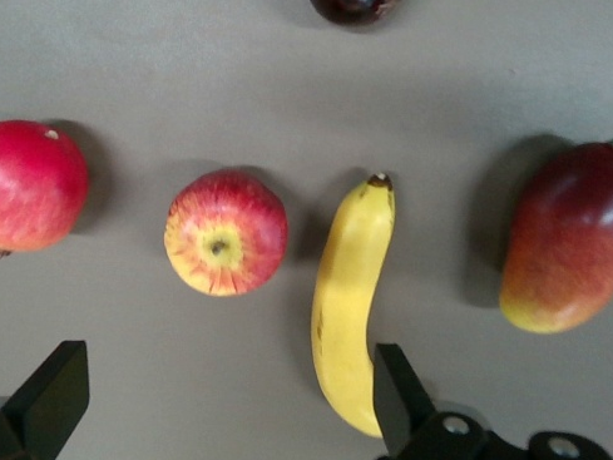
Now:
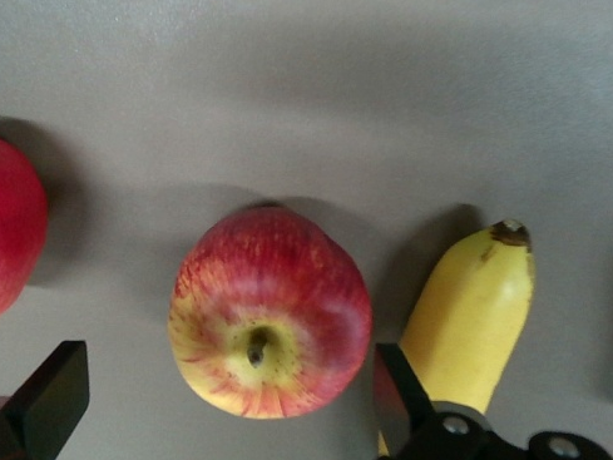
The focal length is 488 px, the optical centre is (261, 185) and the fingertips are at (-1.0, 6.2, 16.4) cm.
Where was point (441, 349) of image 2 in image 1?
[338, 254]
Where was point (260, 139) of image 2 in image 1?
[222, 129]
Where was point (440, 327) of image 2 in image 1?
[338, 241]
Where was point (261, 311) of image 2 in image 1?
[218, 220]
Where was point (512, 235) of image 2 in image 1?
[380, 181]
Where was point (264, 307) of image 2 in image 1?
[220, 218]
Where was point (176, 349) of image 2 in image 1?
[169, 248]
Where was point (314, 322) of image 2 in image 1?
[249, 227]
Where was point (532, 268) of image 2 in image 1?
[392, 201]
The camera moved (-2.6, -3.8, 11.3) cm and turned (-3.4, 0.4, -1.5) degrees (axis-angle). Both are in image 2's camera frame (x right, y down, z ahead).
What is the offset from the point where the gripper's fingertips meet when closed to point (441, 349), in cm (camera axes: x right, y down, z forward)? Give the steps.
In image 1: (338, 254)
Lens distortion: small
Without the rotation = (338, 254) rotated by (3.4, -0.4, 1.5) degrees = (333, 227)
Parallax in y = 227 - 349 = -122 px
Pixels from centre = 227 - 185 = 42 px
Depth = (focal length * move down - pixels from centre * move ahead) / parallax = (488 * (-3.8) - 42 * 11.3) / (-122) = (-1854.4 - 474.6) / (-122) = -2329 / (-122) = 19.1 cm
Right of the camera = (x - centre x) * depth / focal length = (441 - 261) * 19.1 / 488 = 7.0 cm
Down from the camera = (y - centre y) * depth / focal length = (349 - 185) * 19.1 / 488 = 6.4 cm
From the fingertips = (right, down, depth) - fingertips = (7.0, 6.4, 19.1) - (-1.0, 6.2, 16.4) = (8.0, 0.2, 2.7) cm
If I closed now, would that point be between the fingertips? no
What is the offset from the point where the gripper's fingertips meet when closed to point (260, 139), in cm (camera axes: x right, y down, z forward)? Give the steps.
In image 1: (222, 129)
Lens distortion: small
Without the rotation = (222, 129) rotated by (3.4, -0.4, 1.5) degrees = (220, 98)
Parallax in y = 98 - 139 = -41 px
Pixels from centre = 98 - 185 = -87 px
Depth = (focal length * move down - pixels from centre * move ahead) / parallax = (488 * (-3.8) - (-87) * 11.3) / (-41) = (-1854.4 - (-983.1)) / (-41) = -871.3 / (-41) = 21.3 cm
Right of the camera = (x - centre x) * depth / focal length = (260 - 261) * 21.3 / 488 = 0.0 cm
Down from the camera = (y - centre y) * depth / focal length = (139 - 185) * 21.3 / 488 = -2.0 cm
From the fingertips = (right, down, depth) - fingertips = (0.0, -2.0, 21.3) - (-1.0, 6.2, 16.4) = (1.0, -8.2, 4.9) cm
If I closed now, would that point be between the fingertips? no
